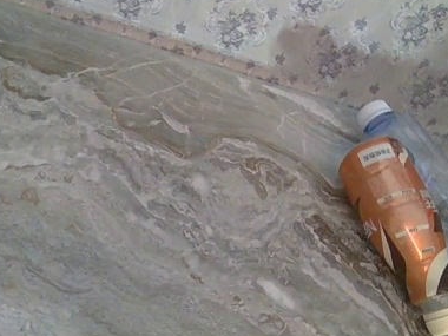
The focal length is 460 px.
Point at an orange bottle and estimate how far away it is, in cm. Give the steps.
Position in the image: (388, 195)
Endpoints: (380, 253), (440, 223)
Span in pixels = sqrt((440 - 380)^2 + (253 - 223)^2) = 67 px
Physical span ≈ 5.1 cm
Distance = focal length * physical span / span in pixels = 460 * 5.1 / 67 = 35.0 cm
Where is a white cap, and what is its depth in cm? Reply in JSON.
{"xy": [375, 109], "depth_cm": 45.7}
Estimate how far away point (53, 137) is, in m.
0.387
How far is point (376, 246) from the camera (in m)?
0.386
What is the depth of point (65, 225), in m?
0.342
